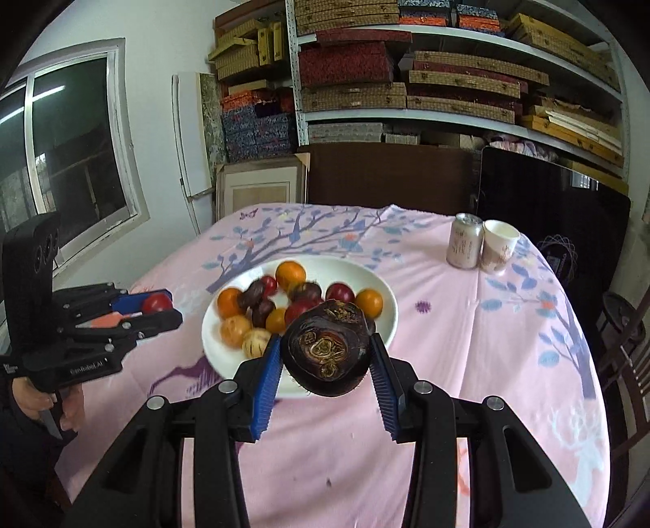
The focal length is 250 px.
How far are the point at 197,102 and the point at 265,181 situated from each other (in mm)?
739

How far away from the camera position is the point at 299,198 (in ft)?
4.175

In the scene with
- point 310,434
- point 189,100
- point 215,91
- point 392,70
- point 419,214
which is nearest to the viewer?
point 310,434

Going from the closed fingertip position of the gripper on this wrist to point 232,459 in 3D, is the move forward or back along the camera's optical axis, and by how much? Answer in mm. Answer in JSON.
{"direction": "back", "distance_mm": 80}

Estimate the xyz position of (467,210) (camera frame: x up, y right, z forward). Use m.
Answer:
(0.319, 0.671, 1.030)

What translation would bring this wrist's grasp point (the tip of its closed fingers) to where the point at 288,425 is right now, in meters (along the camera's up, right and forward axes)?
(-0.114, -0.040, 0.090)

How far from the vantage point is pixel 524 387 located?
199 millimetres

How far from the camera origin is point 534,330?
256mm

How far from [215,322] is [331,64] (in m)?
1.171

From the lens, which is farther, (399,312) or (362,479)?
(399,312)

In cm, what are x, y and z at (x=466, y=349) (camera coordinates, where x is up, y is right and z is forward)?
(-9.1, 17.5, 27.1)

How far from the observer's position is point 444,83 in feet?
2.519

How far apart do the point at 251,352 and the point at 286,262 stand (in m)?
0.154

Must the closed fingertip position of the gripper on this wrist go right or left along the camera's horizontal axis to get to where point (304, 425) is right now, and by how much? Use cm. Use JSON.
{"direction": "left", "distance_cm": 2.4}

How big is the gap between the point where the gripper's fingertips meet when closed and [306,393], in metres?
0.113

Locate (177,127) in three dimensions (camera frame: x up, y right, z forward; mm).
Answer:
(882, -880, 1086)

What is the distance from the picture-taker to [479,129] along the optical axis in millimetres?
920

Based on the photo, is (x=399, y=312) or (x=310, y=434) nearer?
(x=310, y=434)

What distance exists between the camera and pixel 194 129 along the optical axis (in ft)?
3.906

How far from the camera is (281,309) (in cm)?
31.1

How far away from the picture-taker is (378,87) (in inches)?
35.34

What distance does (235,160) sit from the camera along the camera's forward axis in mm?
1484

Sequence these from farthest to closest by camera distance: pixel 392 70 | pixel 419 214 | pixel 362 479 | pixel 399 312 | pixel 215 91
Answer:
pixel 215 91
pixel 392 70
pixel 419 214
pixel 399 312
pixel 362 479

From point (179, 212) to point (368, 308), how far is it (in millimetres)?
1442

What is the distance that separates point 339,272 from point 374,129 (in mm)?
1024

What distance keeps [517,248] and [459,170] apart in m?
0.700

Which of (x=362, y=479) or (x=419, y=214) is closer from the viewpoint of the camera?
(x=362, y=479)
